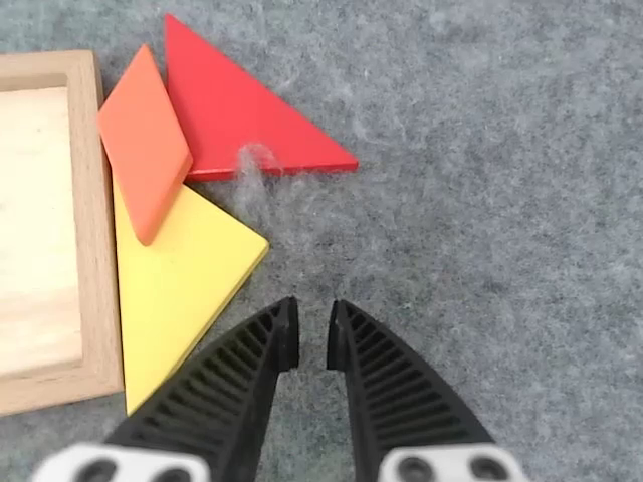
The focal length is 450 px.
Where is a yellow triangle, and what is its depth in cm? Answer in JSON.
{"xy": [179, 280], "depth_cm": 14.6}
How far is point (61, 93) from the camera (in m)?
0.162
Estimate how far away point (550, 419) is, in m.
0.160
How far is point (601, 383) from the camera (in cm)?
16.6
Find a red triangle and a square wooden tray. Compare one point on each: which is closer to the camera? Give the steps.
Red triangle: pixel (226, 112), depth ≈ 16.8 cm
Square wooden tray: pixel (58, 291), depth ≈ 14.7 cm
Comparison: 14.7 < 16.8
Answer: square wooden tray
